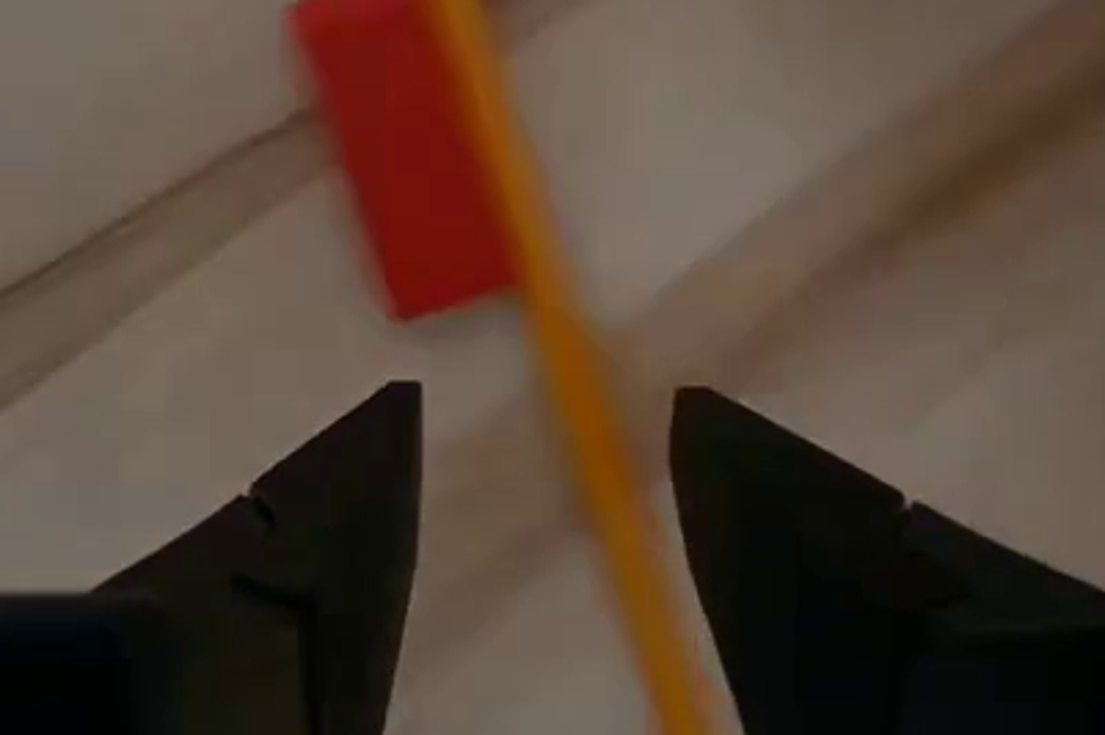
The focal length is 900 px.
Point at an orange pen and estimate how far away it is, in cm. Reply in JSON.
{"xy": [516, 246], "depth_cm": 13.4}
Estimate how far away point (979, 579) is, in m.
0.061
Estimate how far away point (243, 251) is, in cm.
13.3
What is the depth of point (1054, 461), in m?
0.152
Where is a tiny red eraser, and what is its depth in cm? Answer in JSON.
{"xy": [398, 141], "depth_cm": 13.2}
